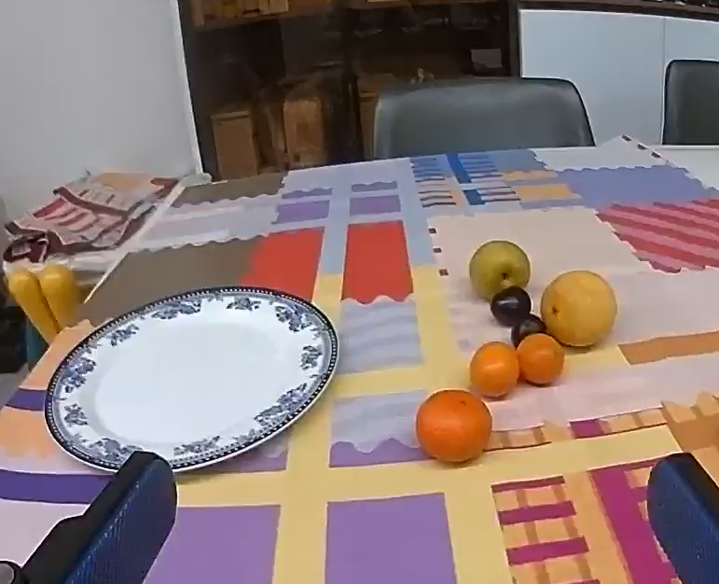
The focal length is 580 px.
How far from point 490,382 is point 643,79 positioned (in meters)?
1.238

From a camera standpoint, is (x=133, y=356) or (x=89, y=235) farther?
(x=89, y=235)

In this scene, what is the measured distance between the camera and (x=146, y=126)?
169.6cm

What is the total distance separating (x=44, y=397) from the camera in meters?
0.379

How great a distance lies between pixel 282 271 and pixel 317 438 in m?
0.238

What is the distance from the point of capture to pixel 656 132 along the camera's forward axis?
1285mm

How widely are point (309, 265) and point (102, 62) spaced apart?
1.489m

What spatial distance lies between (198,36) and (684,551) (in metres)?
1.499

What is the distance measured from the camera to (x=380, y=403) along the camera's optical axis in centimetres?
34.8

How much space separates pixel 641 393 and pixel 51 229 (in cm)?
147.8

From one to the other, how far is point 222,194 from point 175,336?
1.275ft

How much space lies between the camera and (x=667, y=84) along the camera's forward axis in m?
0.955

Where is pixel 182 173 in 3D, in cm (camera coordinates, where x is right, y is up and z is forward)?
(-57.8, 37.9, 177.4)

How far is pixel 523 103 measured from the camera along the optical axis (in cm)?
86.6

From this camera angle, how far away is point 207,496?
29.1cm

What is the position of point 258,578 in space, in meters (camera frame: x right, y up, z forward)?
(-0.049, -0.133, 0.241)

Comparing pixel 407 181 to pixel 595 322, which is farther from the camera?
pixel 407 181

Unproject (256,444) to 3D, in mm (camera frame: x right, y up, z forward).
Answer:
(-58, -84, 307)

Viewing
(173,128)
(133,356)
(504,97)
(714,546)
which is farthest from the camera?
(173,128)

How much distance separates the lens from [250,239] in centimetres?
61.3

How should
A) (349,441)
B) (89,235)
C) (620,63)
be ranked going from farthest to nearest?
(89,235), (620,63), (349,441)

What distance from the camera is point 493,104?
34.10 inches

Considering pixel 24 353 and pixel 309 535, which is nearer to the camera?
pixel 309 535
